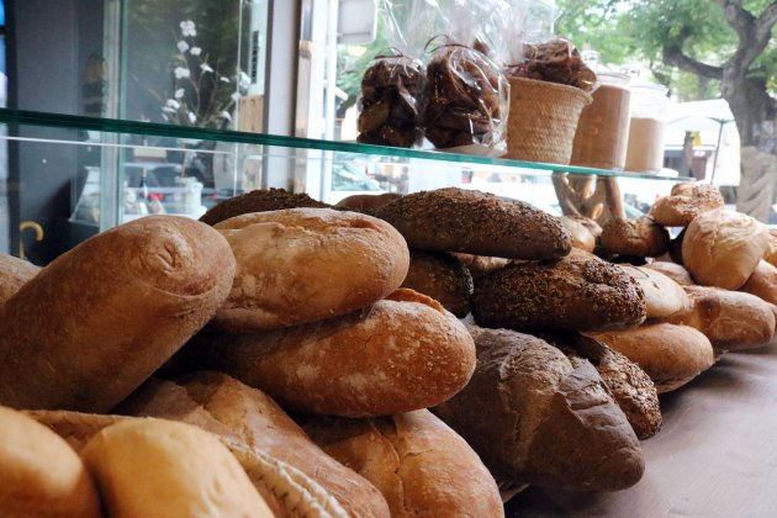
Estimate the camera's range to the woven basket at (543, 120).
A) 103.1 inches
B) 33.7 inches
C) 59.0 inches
C
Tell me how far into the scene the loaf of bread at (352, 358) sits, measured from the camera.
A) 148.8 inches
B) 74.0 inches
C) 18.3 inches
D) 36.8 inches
D
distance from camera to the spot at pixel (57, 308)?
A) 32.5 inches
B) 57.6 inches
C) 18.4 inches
A
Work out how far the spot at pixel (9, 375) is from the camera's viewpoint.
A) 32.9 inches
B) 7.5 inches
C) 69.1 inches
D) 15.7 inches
A
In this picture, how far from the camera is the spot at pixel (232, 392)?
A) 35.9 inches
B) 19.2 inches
A
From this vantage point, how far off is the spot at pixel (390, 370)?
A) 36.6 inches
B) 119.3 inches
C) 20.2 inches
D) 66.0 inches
A
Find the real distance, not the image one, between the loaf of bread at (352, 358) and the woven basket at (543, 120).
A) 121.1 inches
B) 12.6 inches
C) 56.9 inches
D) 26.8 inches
D
